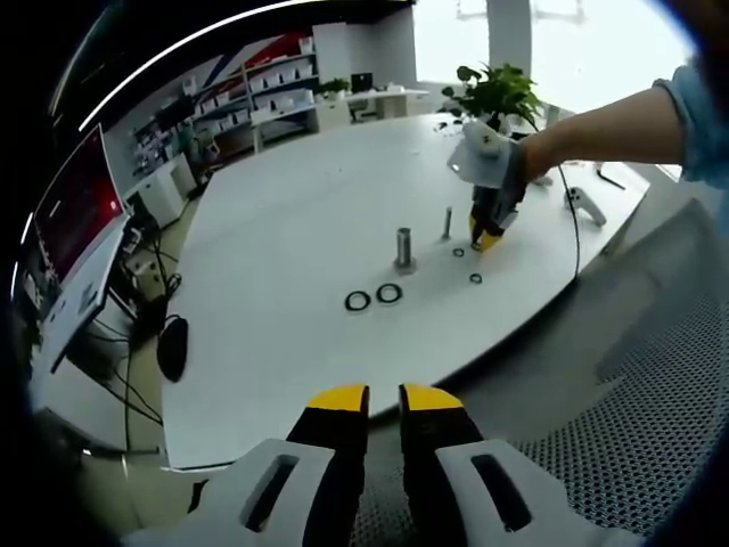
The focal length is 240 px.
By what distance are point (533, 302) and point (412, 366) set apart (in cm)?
20.0

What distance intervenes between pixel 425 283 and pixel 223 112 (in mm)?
5768

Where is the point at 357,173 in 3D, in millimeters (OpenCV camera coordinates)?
(-55, -282, 617)

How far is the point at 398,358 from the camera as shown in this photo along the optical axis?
0.885 feet

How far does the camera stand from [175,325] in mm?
313

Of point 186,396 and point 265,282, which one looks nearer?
point 186,396

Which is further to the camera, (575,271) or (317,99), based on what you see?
(317,99)

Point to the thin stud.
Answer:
[448,225]

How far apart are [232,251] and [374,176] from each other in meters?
0.394

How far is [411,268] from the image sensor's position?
0.361m

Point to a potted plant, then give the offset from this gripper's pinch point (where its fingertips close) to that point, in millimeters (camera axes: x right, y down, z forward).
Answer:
(498, 90), offset (466, -764, 505)

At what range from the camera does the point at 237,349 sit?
29.1 centimetres

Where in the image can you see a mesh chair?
[638, 377]

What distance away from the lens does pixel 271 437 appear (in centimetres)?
21.2

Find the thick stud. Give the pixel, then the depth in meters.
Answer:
(402, 248), 0.332 meters

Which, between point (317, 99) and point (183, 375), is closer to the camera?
point (183, 375)

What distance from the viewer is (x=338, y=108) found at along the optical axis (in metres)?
2.478

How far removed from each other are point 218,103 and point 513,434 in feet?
19.904

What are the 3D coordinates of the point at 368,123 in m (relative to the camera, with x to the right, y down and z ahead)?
(-0.046, -0.800, 1.079)

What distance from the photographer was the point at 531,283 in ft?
1.048

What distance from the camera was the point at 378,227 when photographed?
43.7 cm
